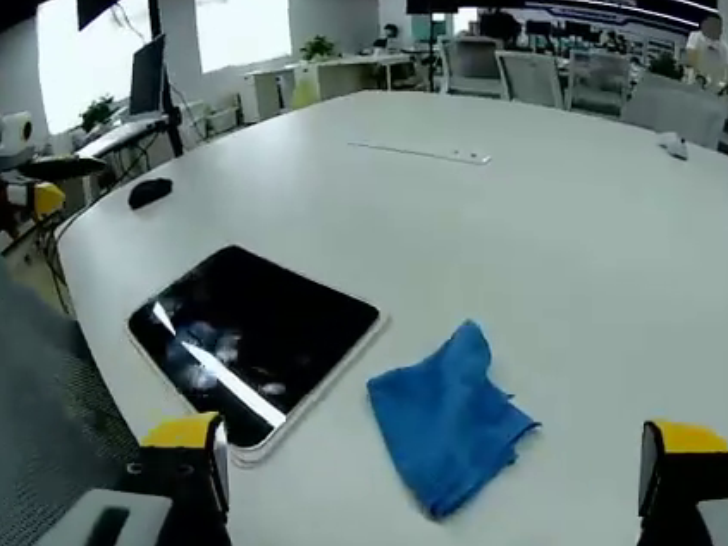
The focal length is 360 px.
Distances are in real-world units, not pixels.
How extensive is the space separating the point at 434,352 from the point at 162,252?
0.369 metres

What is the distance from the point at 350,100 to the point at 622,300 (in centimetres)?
111.8

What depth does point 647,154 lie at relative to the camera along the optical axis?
1.889 ft

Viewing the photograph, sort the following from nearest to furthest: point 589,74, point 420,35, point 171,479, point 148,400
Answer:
1. point 171,479
2. point 148,400
3. point 589,74
4. point 420,35

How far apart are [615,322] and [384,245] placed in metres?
0.234

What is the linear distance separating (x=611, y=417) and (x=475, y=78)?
221.2 cm

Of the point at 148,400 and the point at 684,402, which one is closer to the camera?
the point at 684,402

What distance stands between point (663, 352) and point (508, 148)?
0.493m

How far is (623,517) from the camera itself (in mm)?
125

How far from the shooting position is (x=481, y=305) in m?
0.283

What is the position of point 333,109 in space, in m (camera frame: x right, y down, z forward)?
(-0.107, -0.505, 1.043)

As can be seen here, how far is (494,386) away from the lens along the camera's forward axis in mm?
206

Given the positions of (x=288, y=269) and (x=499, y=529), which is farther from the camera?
(x=288, y=269)

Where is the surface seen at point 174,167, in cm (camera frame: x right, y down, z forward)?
(-46.7, -24.5, 76.7)

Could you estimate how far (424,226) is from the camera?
1.303 ft

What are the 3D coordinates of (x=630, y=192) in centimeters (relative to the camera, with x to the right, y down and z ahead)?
(40.2, -12.3, 43.1)

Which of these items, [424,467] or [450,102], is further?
[450,102]

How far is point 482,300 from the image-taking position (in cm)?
28.8

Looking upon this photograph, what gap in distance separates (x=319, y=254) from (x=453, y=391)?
8.47 inches

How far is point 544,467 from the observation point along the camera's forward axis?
0.166m

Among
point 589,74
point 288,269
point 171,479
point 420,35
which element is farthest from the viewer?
point 420,35

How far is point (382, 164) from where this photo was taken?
57.5cm

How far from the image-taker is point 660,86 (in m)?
1.209
